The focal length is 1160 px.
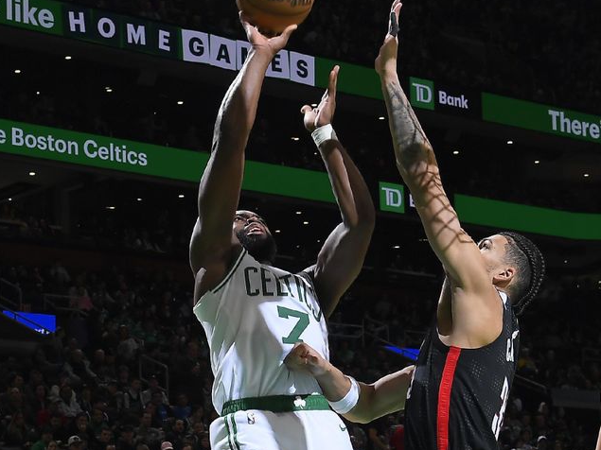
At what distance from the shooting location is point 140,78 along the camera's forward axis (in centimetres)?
2599

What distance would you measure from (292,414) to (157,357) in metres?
15.7

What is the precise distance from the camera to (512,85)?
30.8 meters

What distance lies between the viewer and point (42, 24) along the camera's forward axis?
72.7 ft

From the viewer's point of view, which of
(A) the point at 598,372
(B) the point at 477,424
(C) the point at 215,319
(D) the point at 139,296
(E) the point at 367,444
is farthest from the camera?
(A) the point at 598,372

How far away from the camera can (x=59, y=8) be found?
2236 centimetres

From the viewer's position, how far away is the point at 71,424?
15163mm

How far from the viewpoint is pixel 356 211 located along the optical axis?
539cm

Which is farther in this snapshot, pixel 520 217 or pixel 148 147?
pixel 520 217

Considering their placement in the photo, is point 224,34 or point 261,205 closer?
point 224,34

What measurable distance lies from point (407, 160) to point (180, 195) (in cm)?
2358

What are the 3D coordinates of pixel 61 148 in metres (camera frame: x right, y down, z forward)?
(-4.65, -1.48, 22.80)

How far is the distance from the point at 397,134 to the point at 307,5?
111 centimetres

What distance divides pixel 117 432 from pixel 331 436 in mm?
11280

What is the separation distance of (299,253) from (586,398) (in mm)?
8008

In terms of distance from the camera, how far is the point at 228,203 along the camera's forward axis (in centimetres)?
457

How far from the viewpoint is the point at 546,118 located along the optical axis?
29.0 metres

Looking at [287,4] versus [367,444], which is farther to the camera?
[367,444]

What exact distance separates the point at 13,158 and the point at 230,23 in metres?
6.23

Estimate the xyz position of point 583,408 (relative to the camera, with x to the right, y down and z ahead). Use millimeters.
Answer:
(6388, 4156, 26097)

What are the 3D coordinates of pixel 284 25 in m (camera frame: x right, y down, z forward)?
(-0.07, -0.85, 4.97)

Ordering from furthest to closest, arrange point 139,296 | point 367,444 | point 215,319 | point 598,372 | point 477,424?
point 598,372 > point 139,296 > point 367,444 > point 215,319 > point 477,424

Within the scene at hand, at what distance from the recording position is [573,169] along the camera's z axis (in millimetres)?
34326
